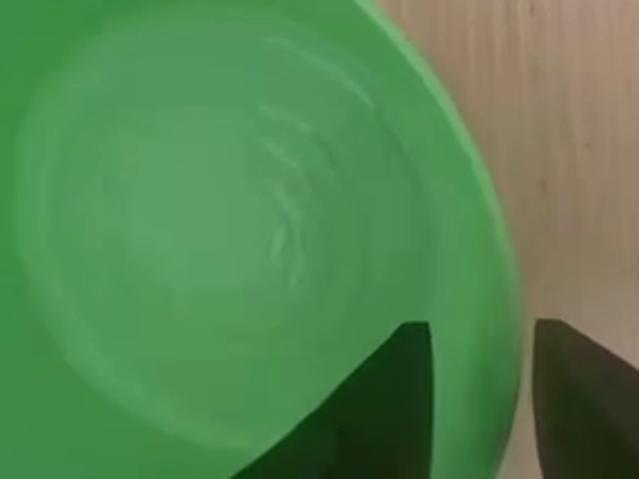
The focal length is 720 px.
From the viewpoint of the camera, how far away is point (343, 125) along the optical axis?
5.24 inches

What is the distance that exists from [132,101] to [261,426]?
0.071 metres

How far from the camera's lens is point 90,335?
161mm

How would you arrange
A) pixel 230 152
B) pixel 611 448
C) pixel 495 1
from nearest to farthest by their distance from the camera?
pixel 611 448 → pixel 495 1 → pixel 230 152

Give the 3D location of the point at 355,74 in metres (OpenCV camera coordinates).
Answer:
(0.007, -0.029, 0.128)

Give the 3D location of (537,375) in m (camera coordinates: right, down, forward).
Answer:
(0.031, 0.019, 0.099)

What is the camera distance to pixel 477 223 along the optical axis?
4.64 inches

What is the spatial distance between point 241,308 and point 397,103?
54 mm

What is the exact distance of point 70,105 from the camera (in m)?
0.147

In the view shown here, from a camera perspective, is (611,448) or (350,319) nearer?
(611,448)

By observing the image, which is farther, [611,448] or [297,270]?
[297,270]

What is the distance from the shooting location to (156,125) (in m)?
0.145

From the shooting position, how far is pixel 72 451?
0.495 feet

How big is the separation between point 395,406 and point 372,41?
0.064 m

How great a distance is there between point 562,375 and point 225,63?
0.275ft

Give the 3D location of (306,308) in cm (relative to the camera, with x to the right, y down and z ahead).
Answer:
(-0.2, 1.4, 14.7)

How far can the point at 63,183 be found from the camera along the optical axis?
15.4 cm

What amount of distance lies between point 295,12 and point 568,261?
0.066 metres

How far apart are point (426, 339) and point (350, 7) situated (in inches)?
2.06

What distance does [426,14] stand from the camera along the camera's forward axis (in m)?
0.126

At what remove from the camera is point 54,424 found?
0.152m

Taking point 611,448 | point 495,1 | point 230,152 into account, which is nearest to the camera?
point 611,448
